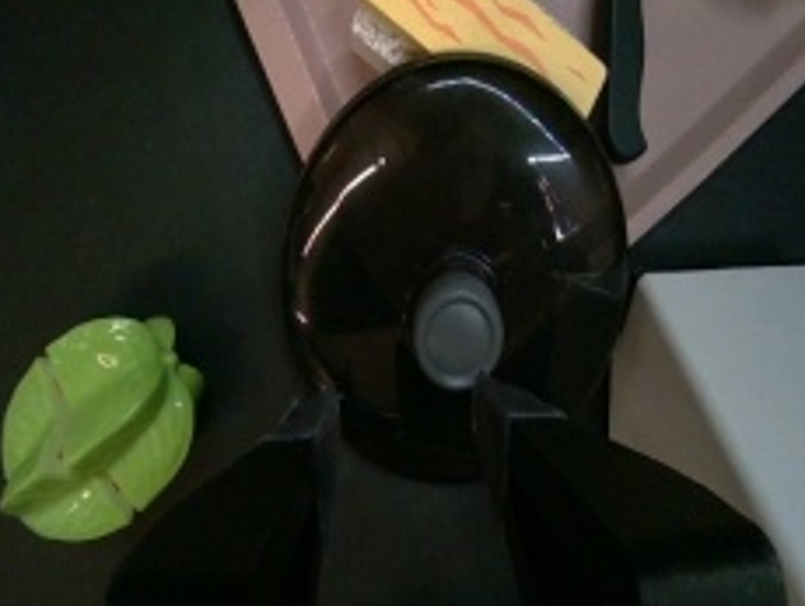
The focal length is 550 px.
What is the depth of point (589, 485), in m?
0.09
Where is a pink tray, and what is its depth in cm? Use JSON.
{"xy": [729, 36], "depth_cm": 19.9}
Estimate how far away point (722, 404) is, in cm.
15.5
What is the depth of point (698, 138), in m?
0.20
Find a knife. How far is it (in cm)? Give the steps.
Position in the image: (617, 29)
Opposite edges: (596, 30), (641, 31)
Span in the image = √((641 - 596)² + (31 - 30)²) = 45 px
Physical span ≈ 1.5 cm
Distance from the camera = focal length · physical span / span in the image = 550 · 1.5 / 45 = 18.3 cm
